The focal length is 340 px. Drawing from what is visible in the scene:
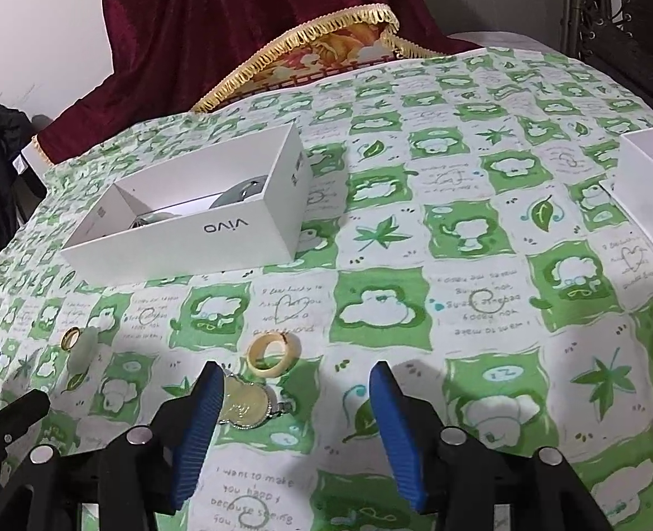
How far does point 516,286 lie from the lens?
5.52 inches

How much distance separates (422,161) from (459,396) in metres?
0.163

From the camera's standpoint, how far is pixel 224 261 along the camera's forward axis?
19.7 cm

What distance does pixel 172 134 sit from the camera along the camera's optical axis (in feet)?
1.530

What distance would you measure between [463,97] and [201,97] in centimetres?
39.5

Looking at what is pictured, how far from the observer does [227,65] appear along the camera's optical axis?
44.0 cm

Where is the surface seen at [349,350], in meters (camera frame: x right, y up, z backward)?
(0.010, -0.036, -0.143)

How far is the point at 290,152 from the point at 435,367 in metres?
0.153

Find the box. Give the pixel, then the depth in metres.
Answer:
(198, 231), 0.181 metres

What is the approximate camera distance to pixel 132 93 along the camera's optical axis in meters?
0.434

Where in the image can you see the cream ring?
(274, 354)

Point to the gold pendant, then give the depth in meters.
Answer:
[246,402], 0.137 meters

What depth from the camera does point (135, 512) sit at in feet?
0.141

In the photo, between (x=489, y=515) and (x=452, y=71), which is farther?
(x=452, y=71)

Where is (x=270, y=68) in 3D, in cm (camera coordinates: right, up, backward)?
(-7.7, 29.7, -45.0)

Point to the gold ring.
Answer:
[71,338]

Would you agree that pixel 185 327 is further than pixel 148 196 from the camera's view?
No

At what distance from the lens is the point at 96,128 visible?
46.8cm

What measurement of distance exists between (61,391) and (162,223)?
13.6 cm

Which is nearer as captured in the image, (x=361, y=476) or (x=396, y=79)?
(x=361, y=476)

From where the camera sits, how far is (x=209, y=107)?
49.1cm
